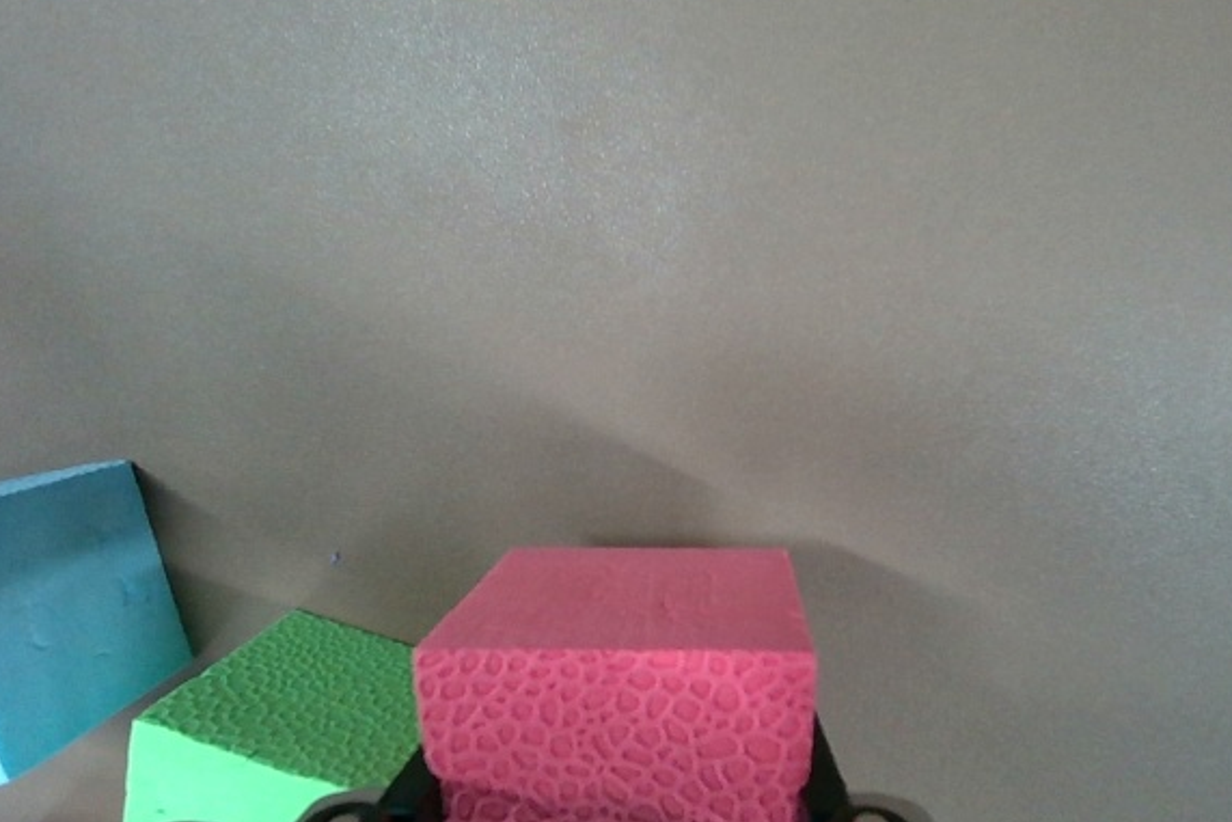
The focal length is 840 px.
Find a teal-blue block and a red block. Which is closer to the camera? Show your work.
Teal-blue block: at (83, 628), depth ≈ 20.1 cm
Red block: at (616, 697), depth ≈ 12.7 cm
Depths: 12.7 < 20.1
Closer: red block
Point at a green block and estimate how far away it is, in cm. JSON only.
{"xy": [303, 715], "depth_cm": 18.8}
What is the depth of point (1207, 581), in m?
0.20
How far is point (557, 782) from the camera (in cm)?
12.9
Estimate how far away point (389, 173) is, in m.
0.20
